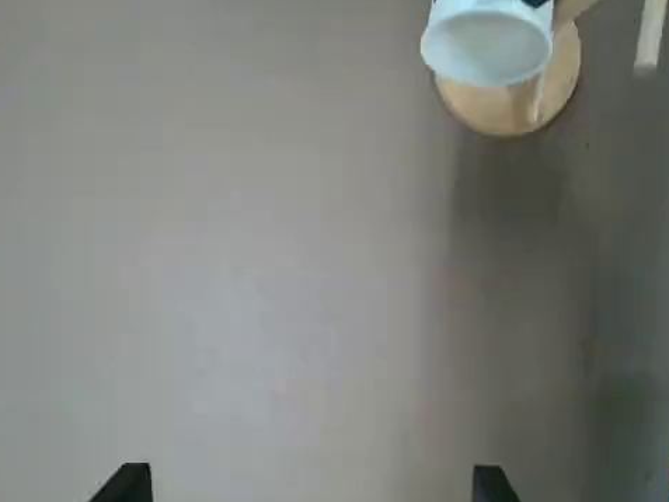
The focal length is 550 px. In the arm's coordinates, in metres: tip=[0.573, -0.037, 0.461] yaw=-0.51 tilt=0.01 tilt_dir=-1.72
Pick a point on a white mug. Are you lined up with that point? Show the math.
White mug: pixel (487, 35)
Where the gripper would land: (342, 284)
Error right in the picture ≈ 0.102 m
Error up in the picture ≈ 0.195 m
Picture right, in the arm's axes = (cos(yaw), sin(yaw)) = (cos(-0.51), sin(-0.51)) = (0.873, -0.488)
Picture up, in the arm's axes = (-sin(yaw), cos(yaw)) = (0.488, 0.873)
Move = error right × picture right + error up × picture up = 0.102 × (0.873, -0.488) + 0.195 × (0.488, 0.873) = (0.184, 0.120) m
Goal = tip + move = (0.573, -0.037) + (0.184, 0.120) = (0.757, 0.083) m
Distance to move = √(0.184² + 0.120²) = 0.220 m
Lined up (within 0.02 m)? 0.220 ≥ 0.02, so no
